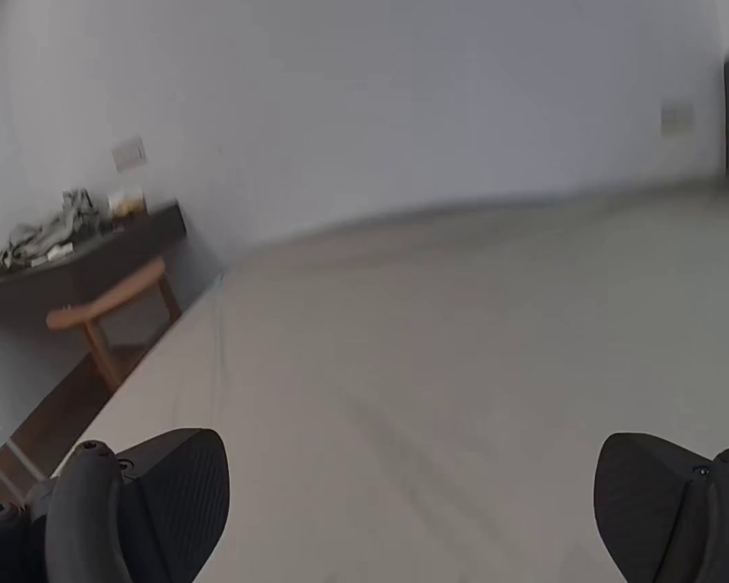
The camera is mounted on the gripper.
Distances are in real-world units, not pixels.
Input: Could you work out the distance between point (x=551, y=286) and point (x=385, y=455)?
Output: 51.4 centimeters.
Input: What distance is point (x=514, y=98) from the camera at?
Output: 114.1 centimeters.
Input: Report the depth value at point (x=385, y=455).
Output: 49.4 centimeters.
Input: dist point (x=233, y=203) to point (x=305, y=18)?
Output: 73.6 centimeters.
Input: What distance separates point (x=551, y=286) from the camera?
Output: 76.5 centimeters.
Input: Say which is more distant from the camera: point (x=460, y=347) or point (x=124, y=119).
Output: Point (x=124, y=119).
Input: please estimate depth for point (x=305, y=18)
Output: 109.3 centimeters.
